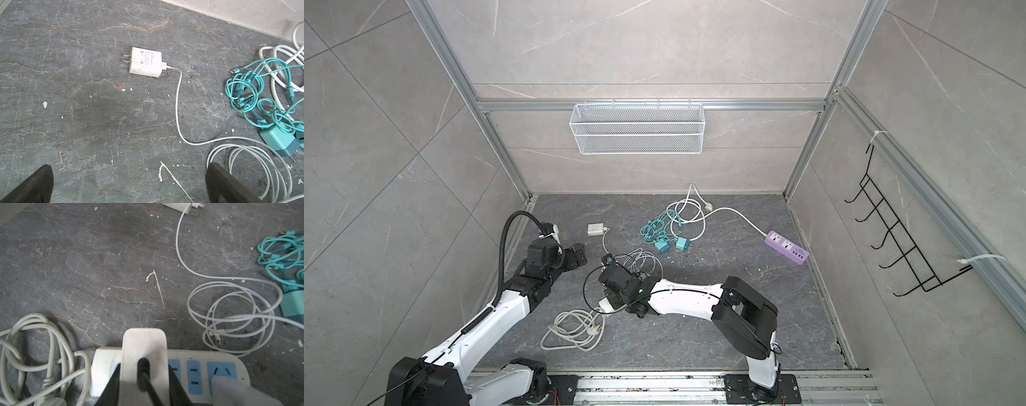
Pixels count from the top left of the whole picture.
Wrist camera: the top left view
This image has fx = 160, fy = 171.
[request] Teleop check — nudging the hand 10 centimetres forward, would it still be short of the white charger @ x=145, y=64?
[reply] Yes.
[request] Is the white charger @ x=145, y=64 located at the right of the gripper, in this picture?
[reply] Yes.
